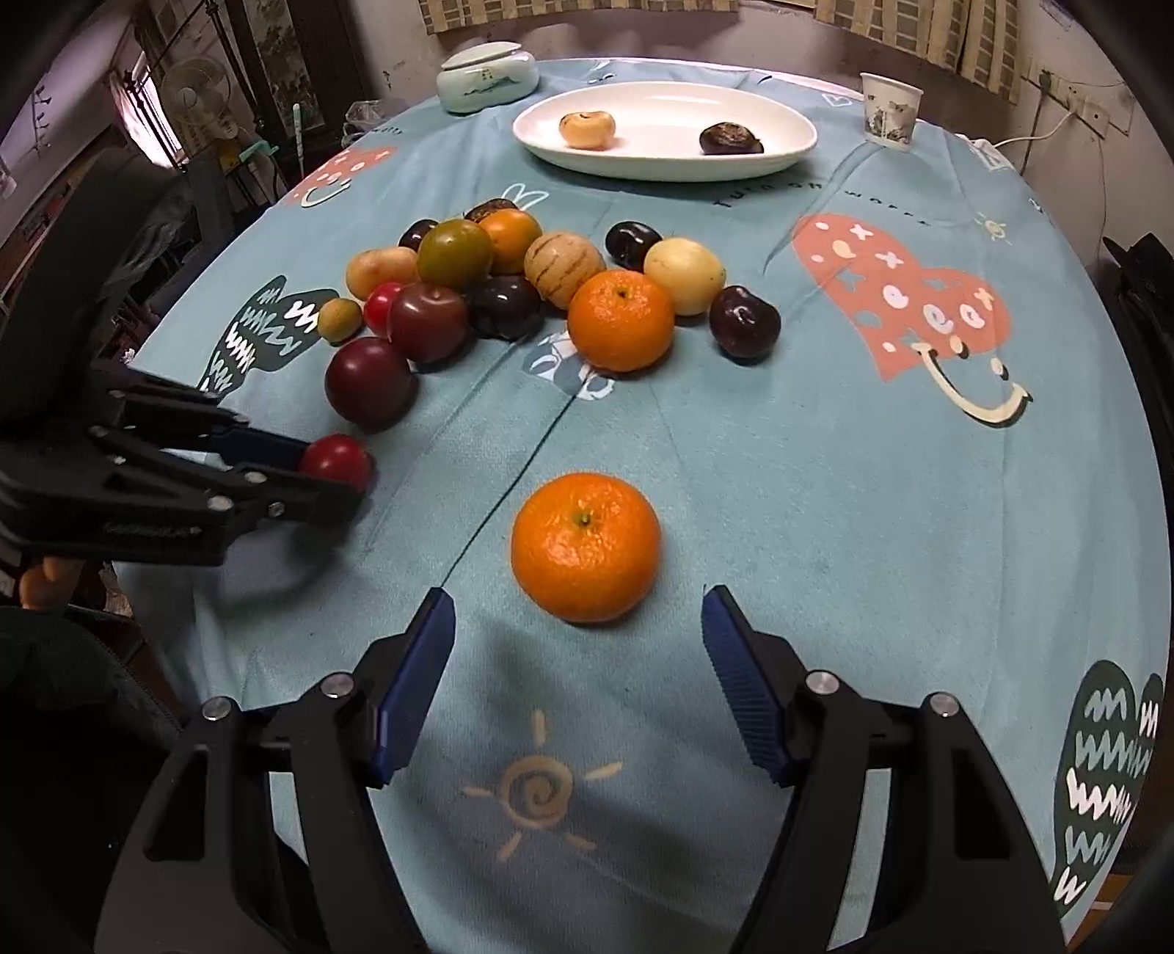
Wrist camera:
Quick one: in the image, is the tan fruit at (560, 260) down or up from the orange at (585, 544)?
up
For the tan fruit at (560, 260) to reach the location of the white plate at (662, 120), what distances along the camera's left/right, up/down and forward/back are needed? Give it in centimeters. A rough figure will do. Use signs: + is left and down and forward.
(-9, -25, 14)
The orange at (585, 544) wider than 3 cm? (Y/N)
Y
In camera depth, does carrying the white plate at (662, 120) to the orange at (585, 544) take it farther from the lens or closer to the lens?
closer
